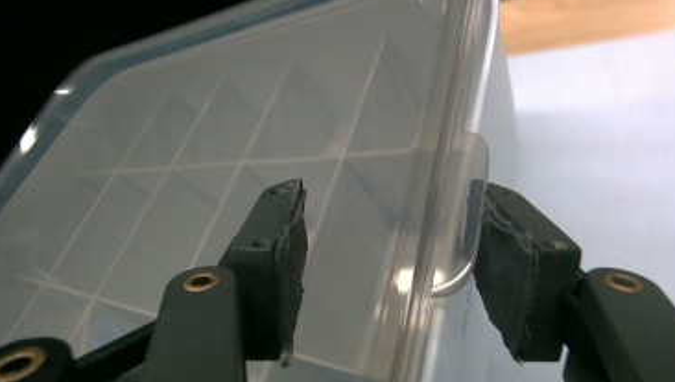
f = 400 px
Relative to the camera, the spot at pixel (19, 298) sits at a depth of twenty-three centimetres.
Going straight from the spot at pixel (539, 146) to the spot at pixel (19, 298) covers twenty-nine centimetres.
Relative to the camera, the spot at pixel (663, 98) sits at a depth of seventeen centimetres.
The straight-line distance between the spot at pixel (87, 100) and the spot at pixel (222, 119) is sixteen centimetres.
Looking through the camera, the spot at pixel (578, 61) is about twenty centimetres away.
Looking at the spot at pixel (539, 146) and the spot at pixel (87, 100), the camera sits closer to the spot at pixel (539, 146).
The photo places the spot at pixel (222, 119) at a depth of twenty-one centimetres.
